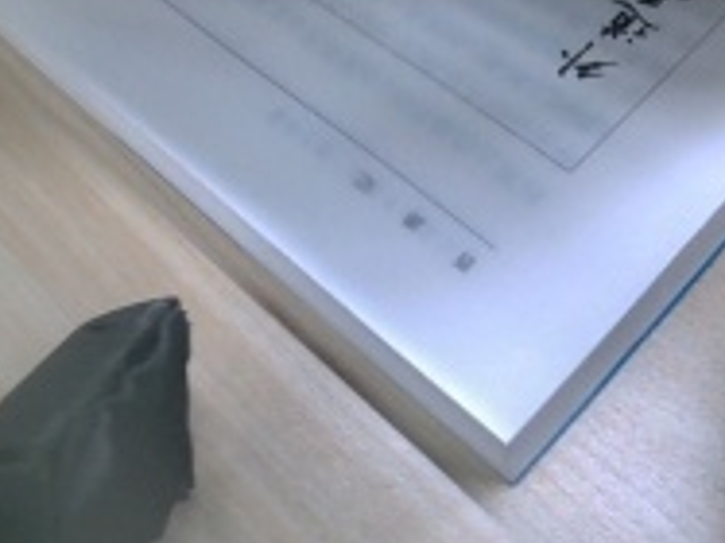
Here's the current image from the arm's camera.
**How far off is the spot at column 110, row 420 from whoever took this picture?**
2.9 inches.

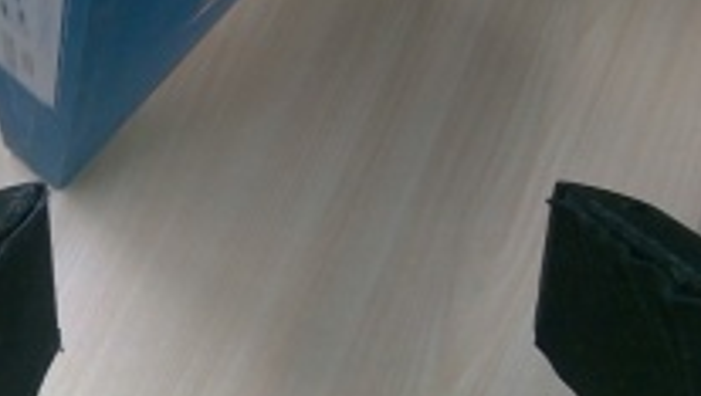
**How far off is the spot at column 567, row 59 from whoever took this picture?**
12.8 inches.

